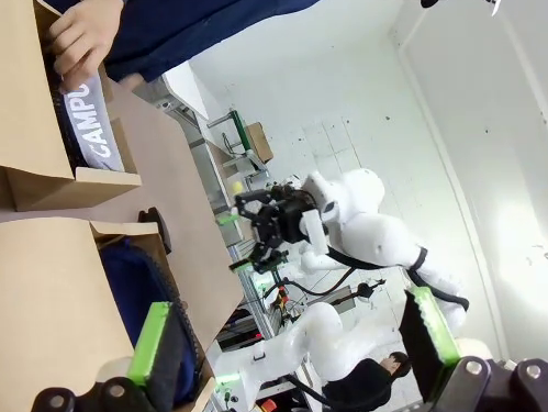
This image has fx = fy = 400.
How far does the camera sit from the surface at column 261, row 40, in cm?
about 294.1 cm
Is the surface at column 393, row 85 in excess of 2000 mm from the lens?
yes
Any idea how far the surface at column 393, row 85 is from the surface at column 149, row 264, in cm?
about 349.9 cm
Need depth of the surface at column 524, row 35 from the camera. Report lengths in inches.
about 74.8 in
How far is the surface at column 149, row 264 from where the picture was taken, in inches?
about 18.1 in
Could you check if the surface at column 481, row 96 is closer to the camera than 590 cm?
yes
